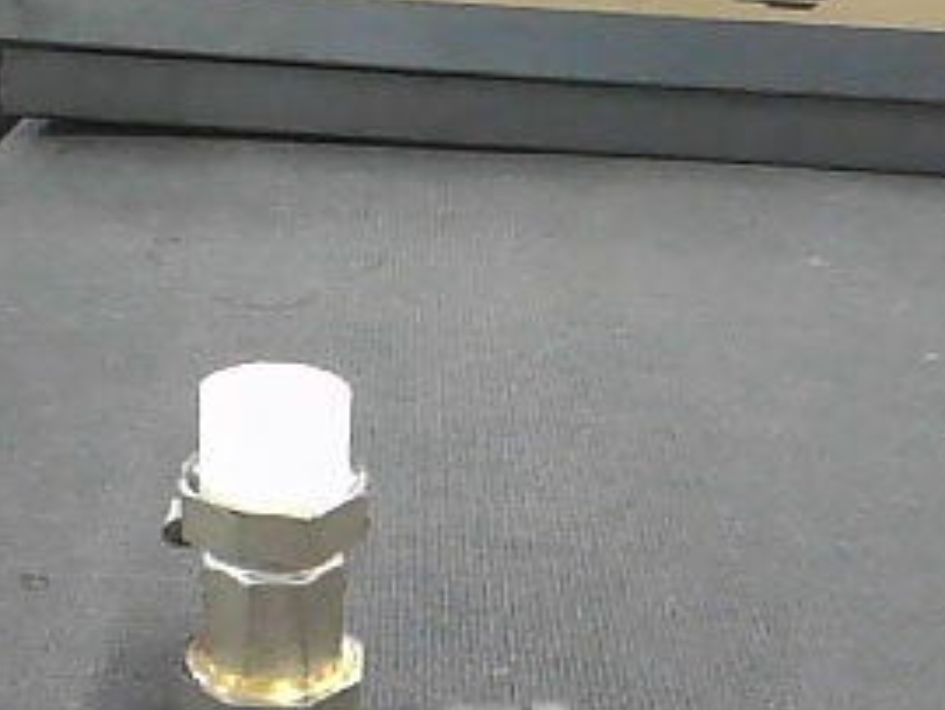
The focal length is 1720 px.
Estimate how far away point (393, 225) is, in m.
0.809
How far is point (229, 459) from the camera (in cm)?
35.7
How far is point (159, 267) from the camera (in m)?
0.743
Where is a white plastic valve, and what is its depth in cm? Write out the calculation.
Position in the image: (271, 421)
Opposite edges: (197, 440), (348, 440)
Size in pixels = 348 - 197 = 151 px
Real size ~ 3.2 cm
Depth = focal length * real size / size in pixels = 1720 * 3.2 / 151 = 36.5 cm
